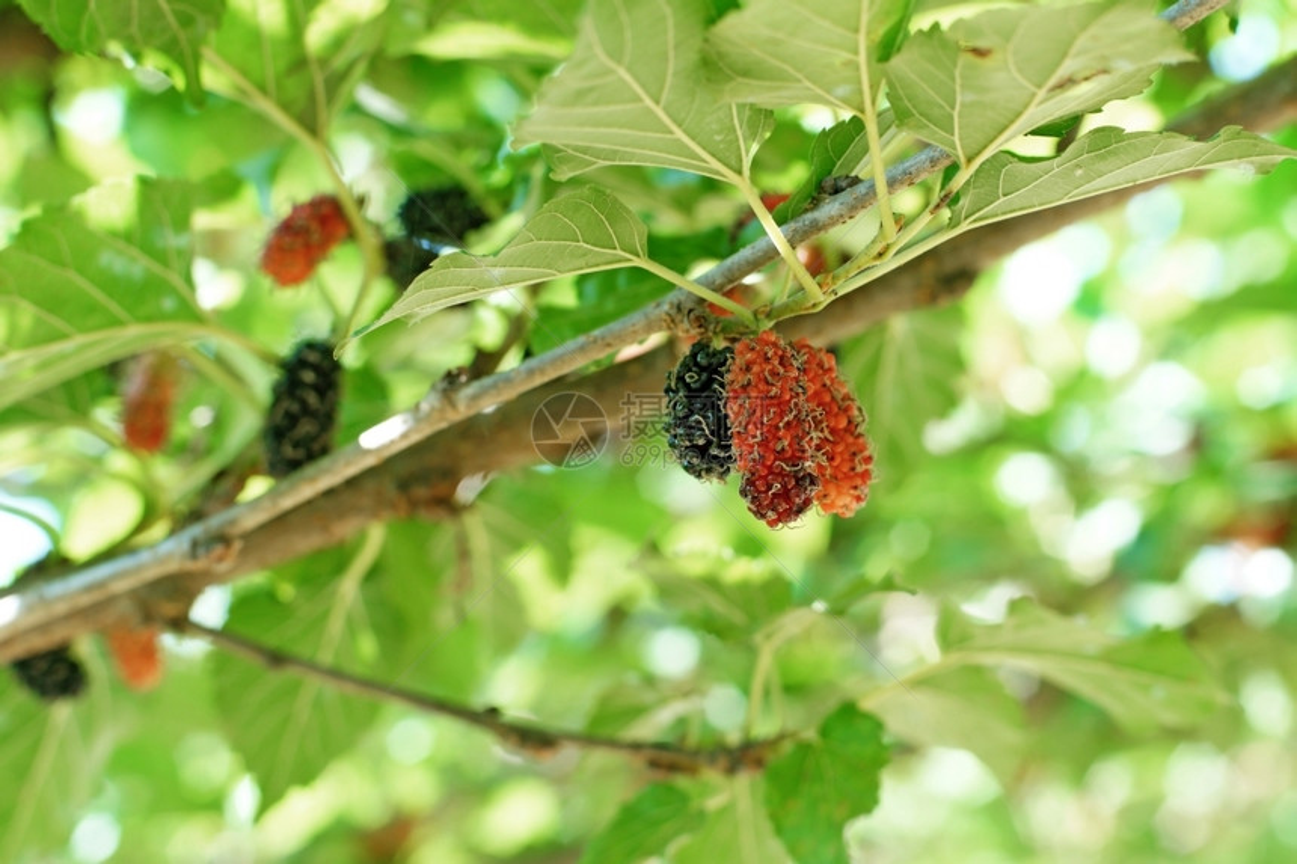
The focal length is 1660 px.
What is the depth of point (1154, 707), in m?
0.320
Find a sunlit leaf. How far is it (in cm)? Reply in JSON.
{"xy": [1094, 664], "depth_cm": 31.3}
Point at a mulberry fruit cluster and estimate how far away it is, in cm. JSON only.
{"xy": [771, 427], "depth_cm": 21.6}
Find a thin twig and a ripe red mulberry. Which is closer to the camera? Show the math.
Thin twig: at (493, 715), depth ≈ 30.7 cm
Ripe red mulberry: at (771, 428), depth ≈ 21.6 cm
Compare the depths: 21.6 < 30.7
Closer: ripe red mulberry
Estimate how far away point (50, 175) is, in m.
0.385
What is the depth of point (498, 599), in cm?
39.4
